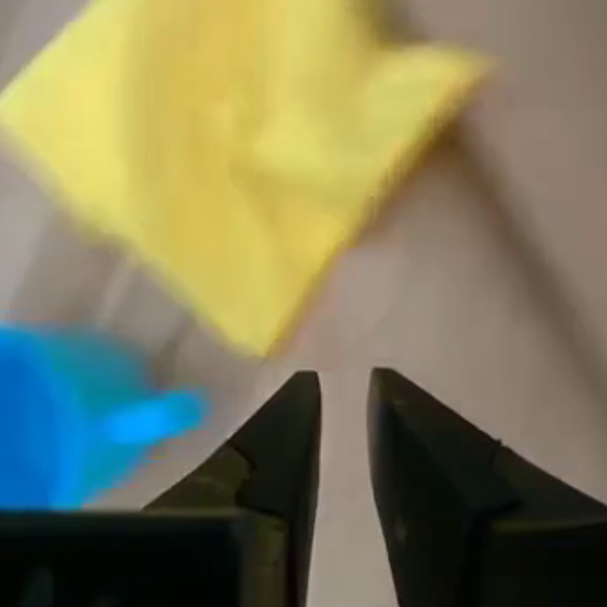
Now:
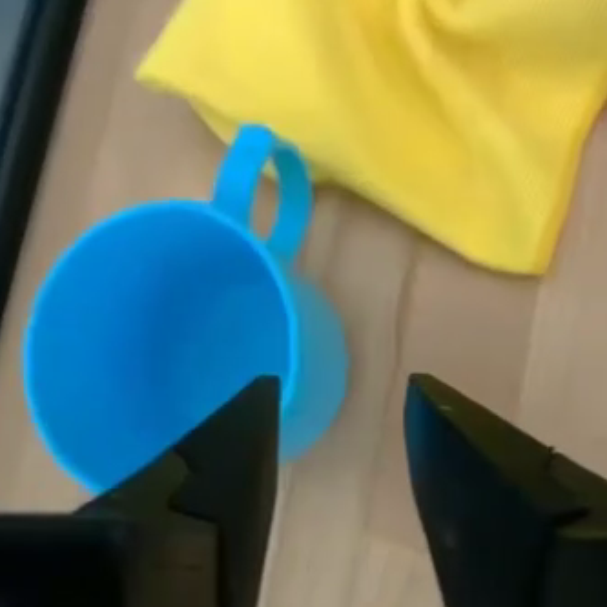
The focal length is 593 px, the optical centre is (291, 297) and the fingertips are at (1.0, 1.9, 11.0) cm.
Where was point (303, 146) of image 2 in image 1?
[112, 215]
